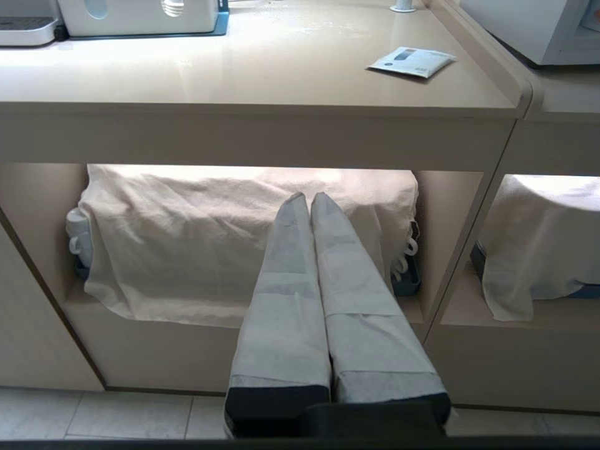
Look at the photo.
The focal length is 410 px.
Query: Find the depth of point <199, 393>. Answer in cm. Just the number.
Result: 114.4
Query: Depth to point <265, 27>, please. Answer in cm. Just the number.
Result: 81.3
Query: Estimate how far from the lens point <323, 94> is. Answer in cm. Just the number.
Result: 57.7
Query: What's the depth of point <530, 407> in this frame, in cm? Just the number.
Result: 112.4
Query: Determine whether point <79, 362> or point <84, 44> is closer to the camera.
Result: point <84, 44>
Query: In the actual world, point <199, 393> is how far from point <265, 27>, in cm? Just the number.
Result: 96.2
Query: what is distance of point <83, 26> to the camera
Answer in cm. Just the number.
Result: 74.2
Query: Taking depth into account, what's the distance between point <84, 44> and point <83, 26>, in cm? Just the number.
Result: 4.0
